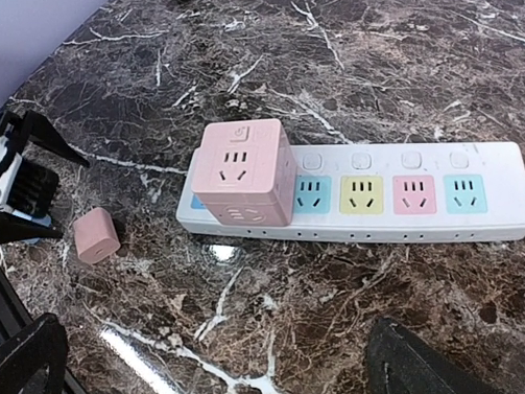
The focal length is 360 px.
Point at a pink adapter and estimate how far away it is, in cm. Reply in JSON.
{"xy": [243, 181], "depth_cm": 23.3}
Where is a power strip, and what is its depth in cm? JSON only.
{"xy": [376, 193], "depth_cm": 25.5}
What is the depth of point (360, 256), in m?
0.261
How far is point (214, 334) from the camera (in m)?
0.265
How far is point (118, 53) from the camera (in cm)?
56.7
